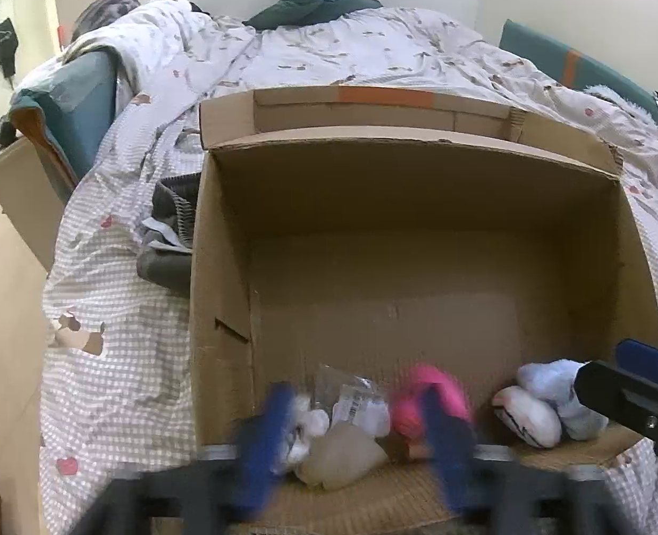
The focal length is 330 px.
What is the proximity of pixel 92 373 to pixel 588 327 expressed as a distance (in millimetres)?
432

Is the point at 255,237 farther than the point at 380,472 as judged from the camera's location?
Yes

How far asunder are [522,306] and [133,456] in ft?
1.081

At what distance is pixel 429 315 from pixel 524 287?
0.095 metres

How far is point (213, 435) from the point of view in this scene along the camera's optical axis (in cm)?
12.2

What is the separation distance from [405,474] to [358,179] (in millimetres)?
181

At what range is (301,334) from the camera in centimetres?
22.6

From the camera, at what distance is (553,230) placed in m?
0.249

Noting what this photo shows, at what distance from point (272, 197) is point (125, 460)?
0.711 ft

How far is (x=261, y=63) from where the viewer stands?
776 millimetres

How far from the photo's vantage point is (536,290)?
0.794ft

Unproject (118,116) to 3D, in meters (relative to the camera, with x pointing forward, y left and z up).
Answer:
(0.440, 0.367, 0.271)

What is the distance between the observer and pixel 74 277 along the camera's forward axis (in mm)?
280

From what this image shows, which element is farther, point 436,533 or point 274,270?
point 274,270

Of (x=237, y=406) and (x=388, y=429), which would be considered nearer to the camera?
(x=237, y=406)

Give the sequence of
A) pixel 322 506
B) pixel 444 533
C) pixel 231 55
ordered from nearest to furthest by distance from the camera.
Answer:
pixel 322 506 < pixel 444 533 < pixel 231 55

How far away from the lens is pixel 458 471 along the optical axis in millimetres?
66

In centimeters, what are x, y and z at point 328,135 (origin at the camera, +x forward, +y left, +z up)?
(15.9, 0.1, 6.8)

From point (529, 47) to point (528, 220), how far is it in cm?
135.9

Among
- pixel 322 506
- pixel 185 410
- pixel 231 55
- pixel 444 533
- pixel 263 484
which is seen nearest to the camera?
pixel 263 484

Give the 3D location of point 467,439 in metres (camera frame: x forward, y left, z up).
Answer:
(0.077, -0.039, -0.048)

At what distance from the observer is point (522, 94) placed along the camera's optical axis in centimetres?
71.7

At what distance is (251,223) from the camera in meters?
0.225
